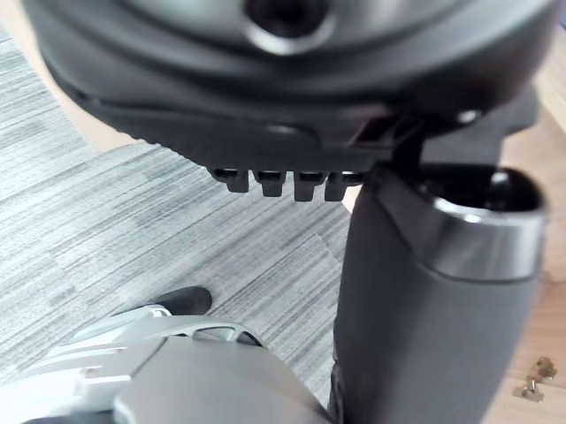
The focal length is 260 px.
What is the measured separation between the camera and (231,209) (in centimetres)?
59.3

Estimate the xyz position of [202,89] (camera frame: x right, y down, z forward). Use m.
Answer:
(-0.014, -0.021, 0.041)

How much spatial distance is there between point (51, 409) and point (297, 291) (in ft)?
1.74

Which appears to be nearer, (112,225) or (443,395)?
(443,395)

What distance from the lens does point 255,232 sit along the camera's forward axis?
0.60m

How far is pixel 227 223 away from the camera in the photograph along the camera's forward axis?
585 mm

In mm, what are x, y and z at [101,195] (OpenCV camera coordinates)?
(-391, -61, 534)

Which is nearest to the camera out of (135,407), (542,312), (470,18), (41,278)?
(470,18)

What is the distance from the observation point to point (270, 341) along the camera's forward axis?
55.2 centimetres

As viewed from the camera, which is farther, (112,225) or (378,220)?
(112,225)

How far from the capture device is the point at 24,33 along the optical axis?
27.2cm

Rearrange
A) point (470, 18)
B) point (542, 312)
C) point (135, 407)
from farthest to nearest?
point (542, 312) → point (135, 407) → point (470, 18)

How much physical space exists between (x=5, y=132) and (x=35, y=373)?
673 millimetres

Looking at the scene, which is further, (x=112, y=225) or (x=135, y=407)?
(x=112, y=225)

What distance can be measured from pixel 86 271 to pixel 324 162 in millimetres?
605

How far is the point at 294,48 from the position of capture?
37 mm

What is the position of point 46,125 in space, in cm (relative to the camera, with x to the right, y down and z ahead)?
(-50.6, -20.4, 53.1)

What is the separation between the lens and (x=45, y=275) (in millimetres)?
482

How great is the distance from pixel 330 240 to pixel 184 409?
0.58 meters

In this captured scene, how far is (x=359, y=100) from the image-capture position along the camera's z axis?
0.133 ft

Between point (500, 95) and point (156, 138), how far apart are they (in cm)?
6.2

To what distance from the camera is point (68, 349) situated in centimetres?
12.0
